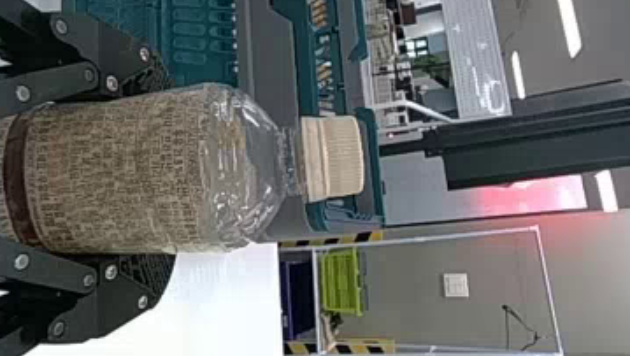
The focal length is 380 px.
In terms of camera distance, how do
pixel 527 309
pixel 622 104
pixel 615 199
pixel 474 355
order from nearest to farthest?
pixel 622 104
pixel 474 355
pixel 527 309
pixel 615 199

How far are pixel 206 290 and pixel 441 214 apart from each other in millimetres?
1877

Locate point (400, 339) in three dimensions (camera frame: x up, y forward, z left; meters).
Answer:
(-0.903, 2.132, -0.480)

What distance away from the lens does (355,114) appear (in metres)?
0.558

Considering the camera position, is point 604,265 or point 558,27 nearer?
point 604,265

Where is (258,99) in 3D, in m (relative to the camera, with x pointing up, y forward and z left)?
(0.059, 0.281, 0.042)

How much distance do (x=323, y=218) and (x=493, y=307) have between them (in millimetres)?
2087

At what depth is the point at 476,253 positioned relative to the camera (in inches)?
82.43

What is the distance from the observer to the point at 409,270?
2.189m

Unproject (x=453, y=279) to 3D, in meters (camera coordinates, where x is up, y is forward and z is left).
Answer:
(-0.561, 2.100, -0.764)

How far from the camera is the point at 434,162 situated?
7.382 feet

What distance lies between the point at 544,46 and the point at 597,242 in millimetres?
3713

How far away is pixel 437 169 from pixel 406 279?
667 millimetres

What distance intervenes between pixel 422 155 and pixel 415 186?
7.64 inches

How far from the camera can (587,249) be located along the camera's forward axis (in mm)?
1922

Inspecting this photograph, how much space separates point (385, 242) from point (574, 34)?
11.768 ft

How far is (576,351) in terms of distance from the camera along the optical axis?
6.130 feet

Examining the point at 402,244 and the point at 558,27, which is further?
the point at 558,27

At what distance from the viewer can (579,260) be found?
6.317ft

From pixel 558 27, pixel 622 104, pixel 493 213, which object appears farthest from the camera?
pixel 558 27

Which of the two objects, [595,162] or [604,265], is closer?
[595,162]

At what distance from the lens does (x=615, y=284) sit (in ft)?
6.099

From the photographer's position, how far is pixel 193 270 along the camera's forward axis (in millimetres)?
526
